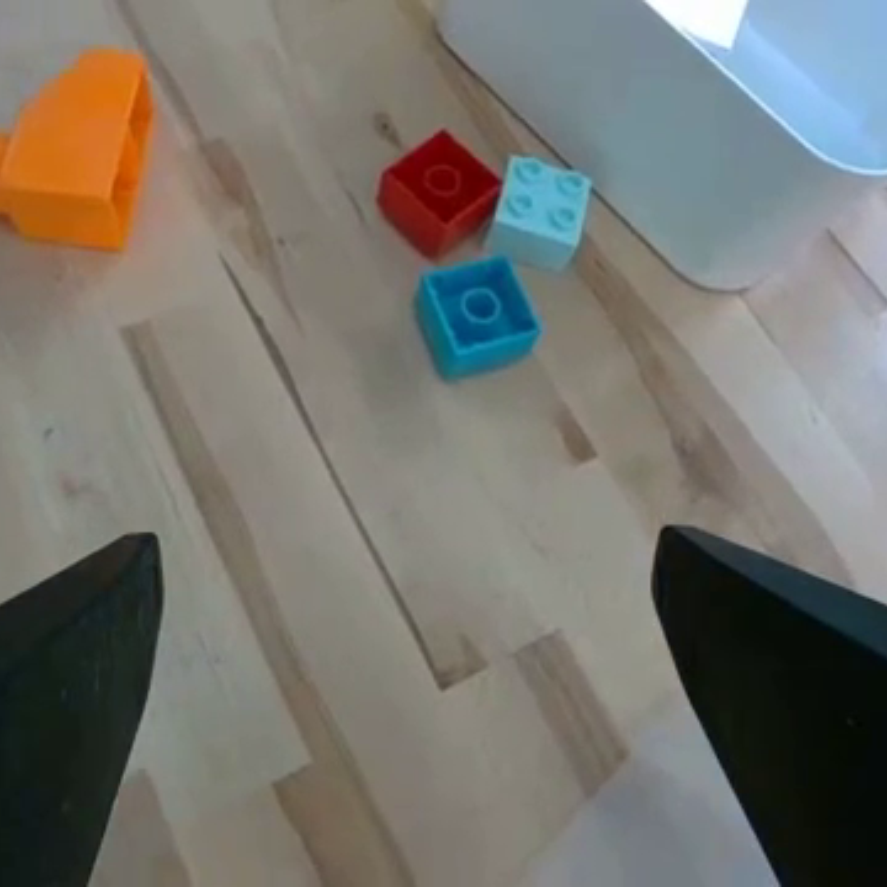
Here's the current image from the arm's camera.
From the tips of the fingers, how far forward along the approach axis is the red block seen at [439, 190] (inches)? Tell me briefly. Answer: 8.3in.
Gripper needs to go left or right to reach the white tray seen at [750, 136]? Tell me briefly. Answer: My answer: right.
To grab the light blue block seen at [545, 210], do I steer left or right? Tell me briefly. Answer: Right, that's it.
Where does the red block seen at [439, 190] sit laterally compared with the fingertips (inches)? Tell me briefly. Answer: 0.8in right, roughly.
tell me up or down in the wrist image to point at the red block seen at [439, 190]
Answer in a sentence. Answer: Head up to aim at the red block seen at [439, 190].
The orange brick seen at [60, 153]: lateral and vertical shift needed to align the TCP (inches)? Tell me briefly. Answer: 4.2in left and 2.0in up.
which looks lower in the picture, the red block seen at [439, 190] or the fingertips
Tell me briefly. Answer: The fingertips are lower in the picture.
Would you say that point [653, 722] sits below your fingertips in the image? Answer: Yes.
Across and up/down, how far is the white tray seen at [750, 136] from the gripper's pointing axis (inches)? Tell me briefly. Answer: You'd move 4.4in right and 2.2in up.
